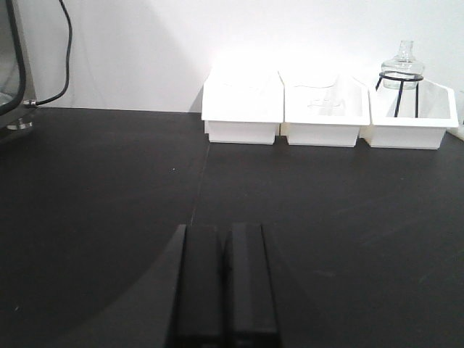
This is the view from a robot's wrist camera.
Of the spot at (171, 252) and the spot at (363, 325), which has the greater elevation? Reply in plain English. It's the spot at (171, 252).
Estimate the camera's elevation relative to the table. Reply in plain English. It's 26.0 cm up.
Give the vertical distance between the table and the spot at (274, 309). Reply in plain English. It's 20.0 cm up.
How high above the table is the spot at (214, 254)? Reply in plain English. It's 19.6 cm up.
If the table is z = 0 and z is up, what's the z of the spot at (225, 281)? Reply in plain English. Its height is 19.7 cm.
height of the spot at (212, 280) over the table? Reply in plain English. Its height is 19.7 cm.
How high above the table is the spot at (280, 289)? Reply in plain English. Its height is 19.9 cm.
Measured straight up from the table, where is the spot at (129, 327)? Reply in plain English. It's 20.4 cm up.
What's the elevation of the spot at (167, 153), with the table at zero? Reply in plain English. It's 0.0 cm up.
